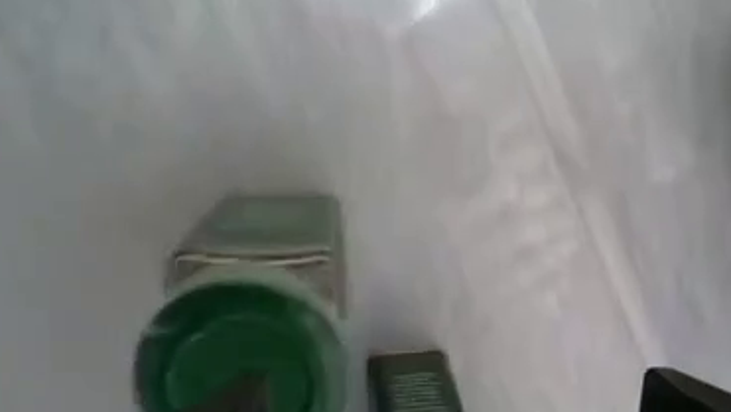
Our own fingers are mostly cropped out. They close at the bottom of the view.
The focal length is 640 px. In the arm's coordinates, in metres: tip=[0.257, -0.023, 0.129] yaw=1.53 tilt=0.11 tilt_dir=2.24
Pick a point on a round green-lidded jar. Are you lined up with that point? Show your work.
Round green-lidded jar: at (245, 324)
Where the gripper would land: (406, 237)
Offset right in the picture ≈ -0.041 m
Offset up in the picture ≈ 0.006 m (measured in the arm's xy plane; from this camera angle, the point appears below the landing spot)
Picture right, in the arm's axes = (cos(yaw), sin(yaw)) = (cos(1.53), sin(1.53)) = (0.041, 0.999)
Picture up, in the arm's axes = (-sin(yaw), cos(yaw)) = (-0.999, 0.041)
Move = offset right · picture right + offset up · picture up = -0.041 · (0.041, 0.999) + 0.006 · (-0.999, 0.041) = (-0.008, -0.041) m
New position = tip + move = (0.257, -0.023) + (-0.008, -0.041) = (0.249, -0.064) m
Distance to move = √((-0.008)² + (-0.041)²) = 0.042 m
Lined up (within 0.02 m)? 0.042 ≥ 0.02, so no
